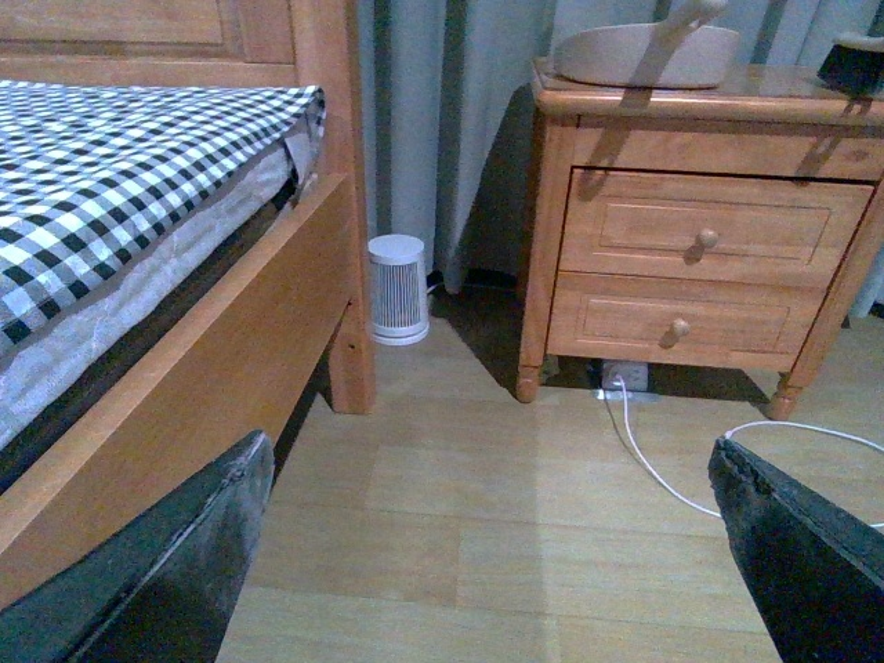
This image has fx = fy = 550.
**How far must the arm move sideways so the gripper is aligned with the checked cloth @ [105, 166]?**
Left: 217 millimeters

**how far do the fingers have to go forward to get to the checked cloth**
271 millimeters

